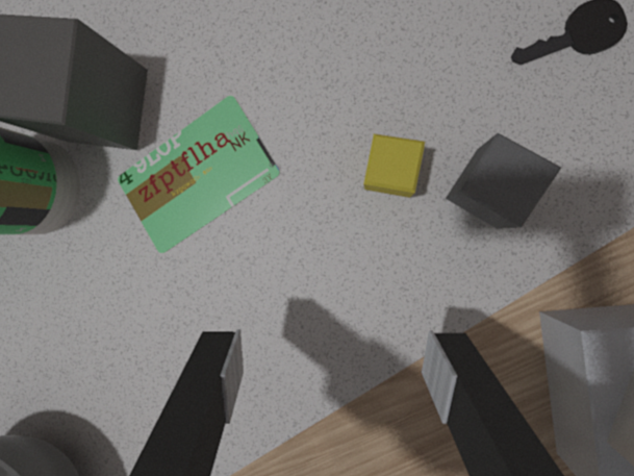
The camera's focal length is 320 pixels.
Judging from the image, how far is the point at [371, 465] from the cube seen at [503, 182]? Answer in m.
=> 0.158
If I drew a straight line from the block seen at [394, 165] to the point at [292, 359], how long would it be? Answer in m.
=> 0.116
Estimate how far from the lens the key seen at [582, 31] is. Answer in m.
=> 0.151
